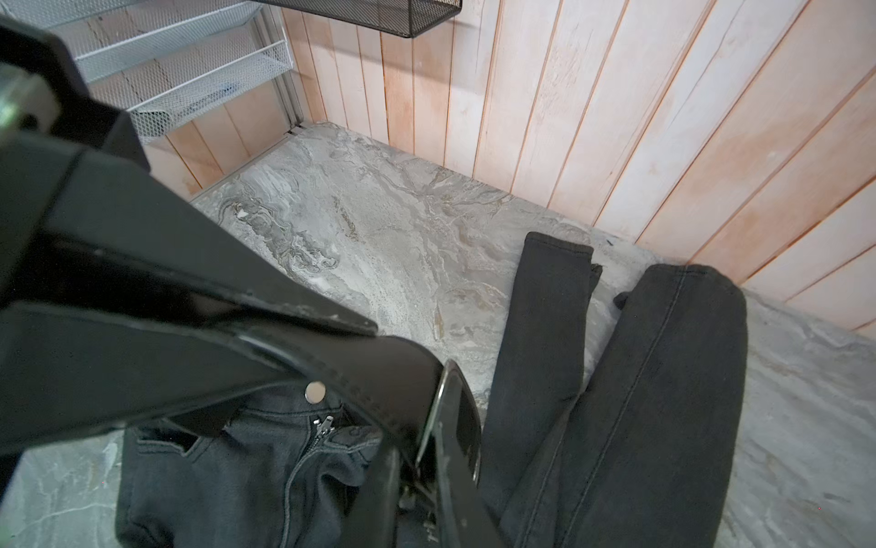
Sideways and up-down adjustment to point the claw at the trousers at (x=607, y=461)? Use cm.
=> right: 18.4cm, down: 20.7cm
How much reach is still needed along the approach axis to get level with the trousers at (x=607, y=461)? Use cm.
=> around 13.2cm
